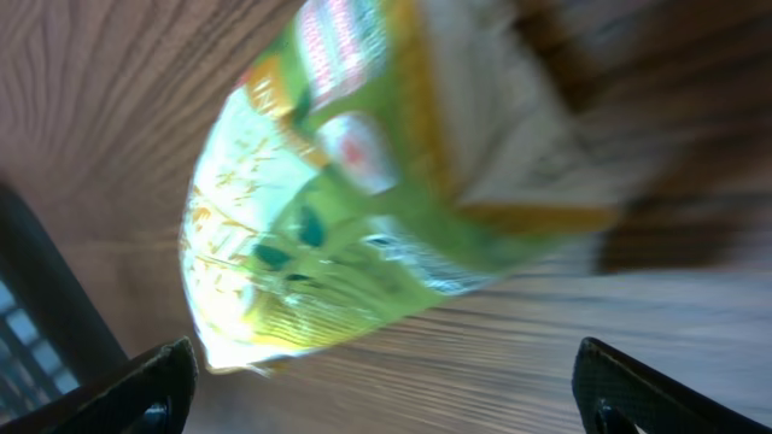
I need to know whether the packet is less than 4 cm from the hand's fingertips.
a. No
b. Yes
a
